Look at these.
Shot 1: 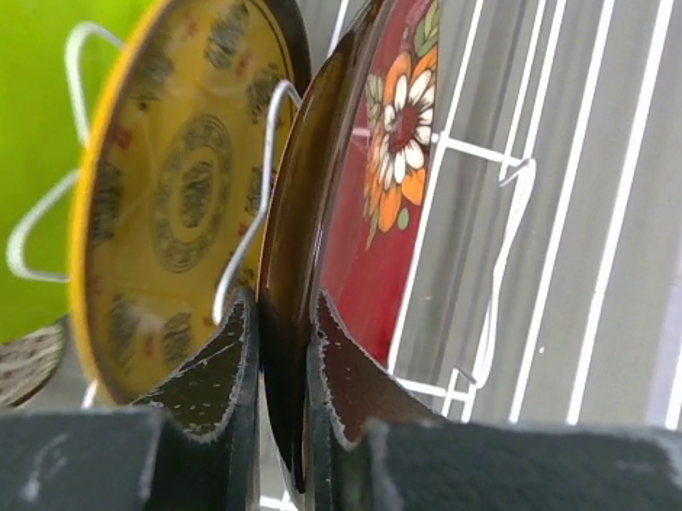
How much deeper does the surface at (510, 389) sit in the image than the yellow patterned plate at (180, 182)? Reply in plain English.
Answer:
The surface at (510, 389) sits 125 millimeters further back.
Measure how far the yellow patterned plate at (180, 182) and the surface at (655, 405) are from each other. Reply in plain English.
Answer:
It comes to 280 millimeters.
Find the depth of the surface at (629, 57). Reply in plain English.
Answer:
It's about 306 millimeters away.
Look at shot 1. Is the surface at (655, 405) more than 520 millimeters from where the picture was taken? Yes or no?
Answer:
No
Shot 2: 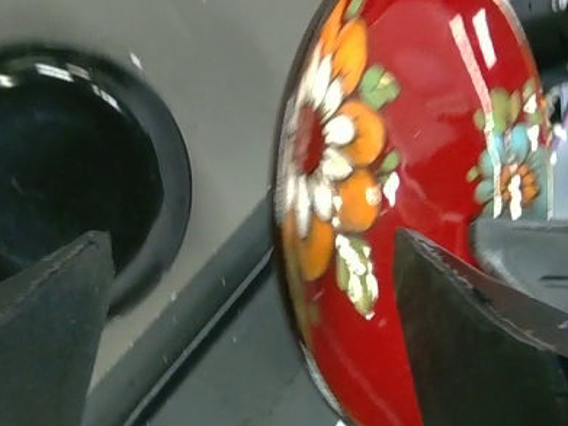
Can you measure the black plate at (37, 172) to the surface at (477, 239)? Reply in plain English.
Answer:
About 210 millimeters, straight-line.
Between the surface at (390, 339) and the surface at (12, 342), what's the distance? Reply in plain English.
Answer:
~111 millimeters
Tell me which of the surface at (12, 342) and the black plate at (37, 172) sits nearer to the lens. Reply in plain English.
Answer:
The surface at (12, 342).
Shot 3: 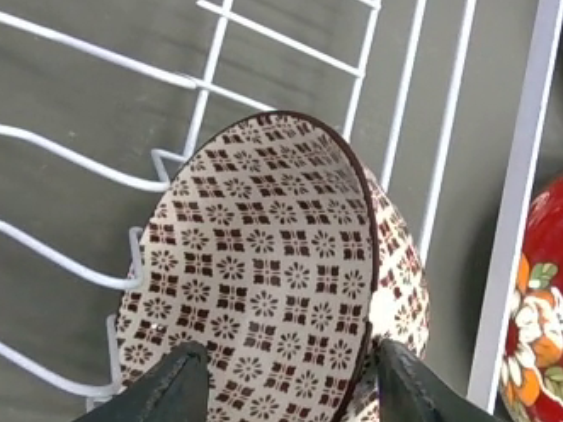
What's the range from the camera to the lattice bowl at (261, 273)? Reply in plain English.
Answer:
Maybe 211 millimeters.
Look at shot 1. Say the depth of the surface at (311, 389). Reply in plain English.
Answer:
Looks like 86 millimeters.
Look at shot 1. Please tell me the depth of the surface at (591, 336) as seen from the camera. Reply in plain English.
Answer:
Estimated at 305 millimeters.
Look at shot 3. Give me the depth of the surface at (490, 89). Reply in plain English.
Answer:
The surface at (490, 89) sits about 335 millimeters away.
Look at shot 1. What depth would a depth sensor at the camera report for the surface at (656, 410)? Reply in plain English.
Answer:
The camera is 317 millimeters from the surface at (656, 410).
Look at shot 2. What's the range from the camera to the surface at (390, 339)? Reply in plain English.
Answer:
That's 171 millimeters.
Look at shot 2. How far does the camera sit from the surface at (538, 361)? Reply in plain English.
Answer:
About 75 millimeters.
